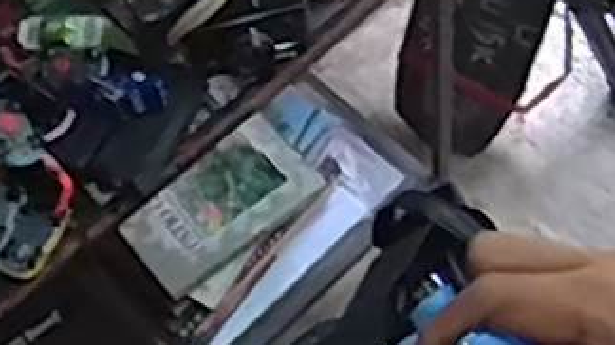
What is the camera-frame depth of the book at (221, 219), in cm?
131.4
